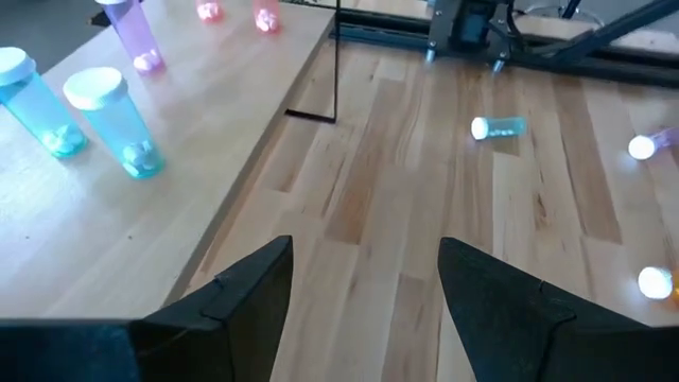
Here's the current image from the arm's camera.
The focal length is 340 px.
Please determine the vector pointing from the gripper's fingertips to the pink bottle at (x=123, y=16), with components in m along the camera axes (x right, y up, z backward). [-0.166, 0.146, -0.134]
